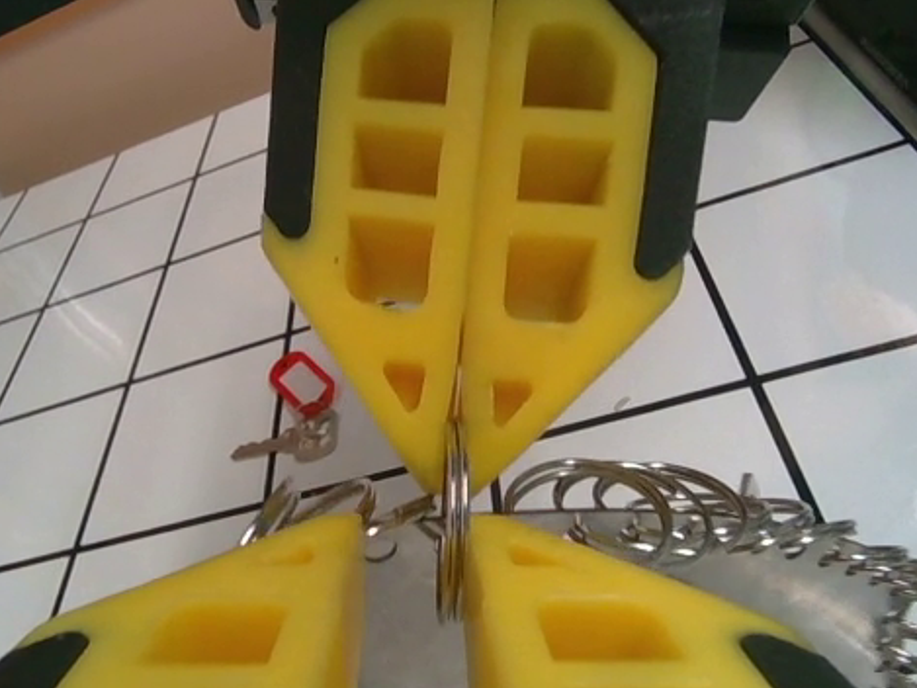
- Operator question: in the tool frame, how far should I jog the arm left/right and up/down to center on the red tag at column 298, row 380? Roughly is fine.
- Left: 5 centimeters / down: 14 centimeters.
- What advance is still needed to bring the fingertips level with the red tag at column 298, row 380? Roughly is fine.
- Roughly 24 centimeters.
